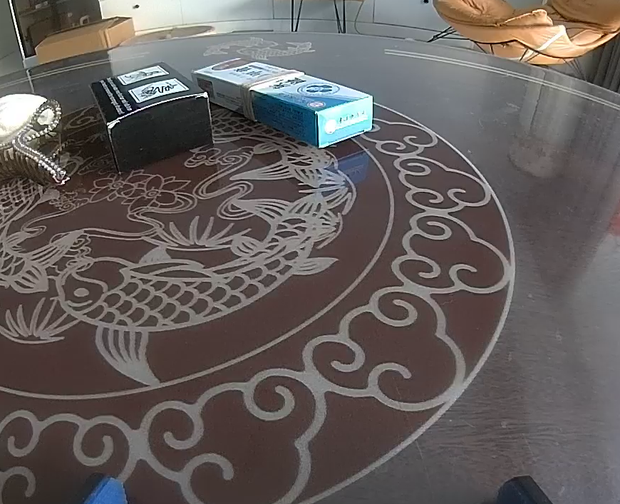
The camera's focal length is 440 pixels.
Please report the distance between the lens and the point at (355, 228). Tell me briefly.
17.9 cm.

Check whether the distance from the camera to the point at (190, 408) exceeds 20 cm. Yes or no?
no

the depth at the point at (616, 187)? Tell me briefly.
Looks like 22.7 cm.

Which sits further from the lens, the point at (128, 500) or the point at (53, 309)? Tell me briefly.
The point at (53, 309) is the farther one.

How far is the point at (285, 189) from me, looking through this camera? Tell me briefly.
Approximately 20.1 cm.

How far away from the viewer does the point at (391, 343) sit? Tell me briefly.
It's 13.5 cm away.

